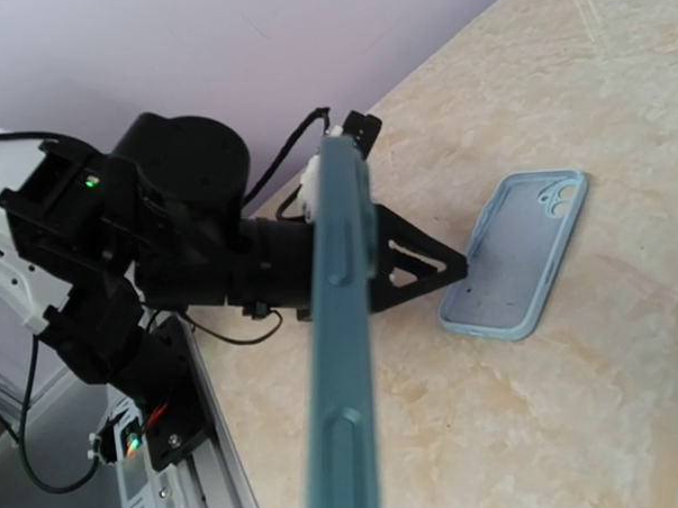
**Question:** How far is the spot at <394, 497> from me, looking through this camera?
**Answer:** ~341 millimetres

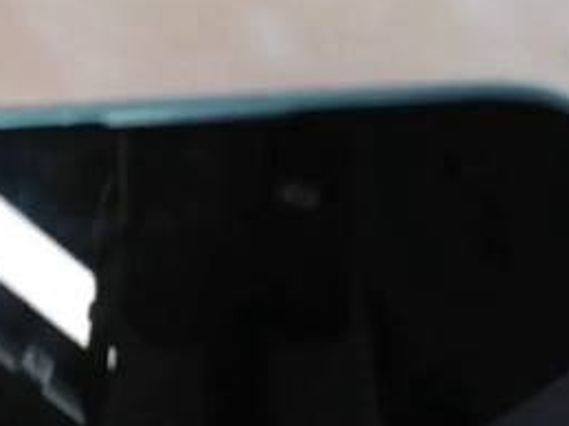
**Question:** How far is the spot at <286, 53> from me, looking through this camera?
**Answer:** ~258 millimetres

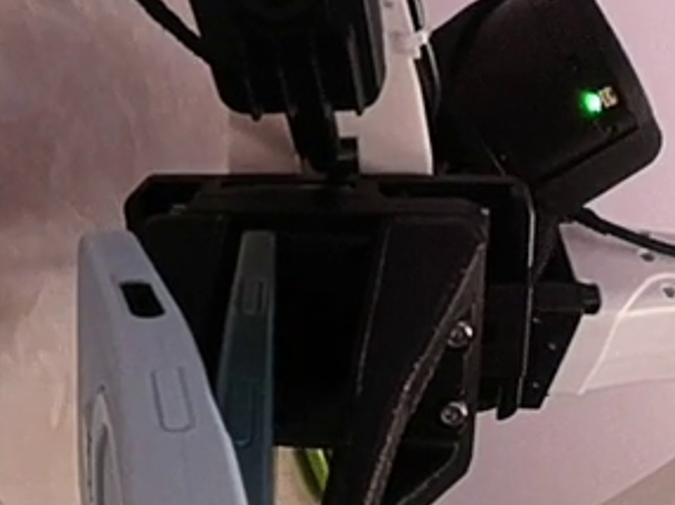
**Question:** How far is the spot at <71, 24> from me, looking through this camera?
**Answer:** ~357 millimetres

